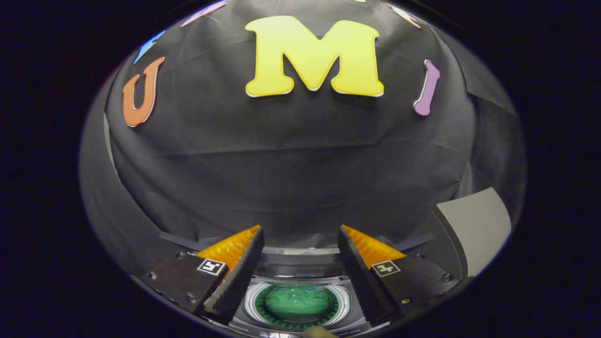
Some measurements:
Is point (322, 91) further away from the camera than point (405, 114)? No.
Is point (414, 174) further away from the camera than point (391, 113)? Yes.
Is point (208, 90) further away from the camera than point (215, 231)? No.
Estimate the distance from the camera to point (264, 119). (in inches) 14.8 in.
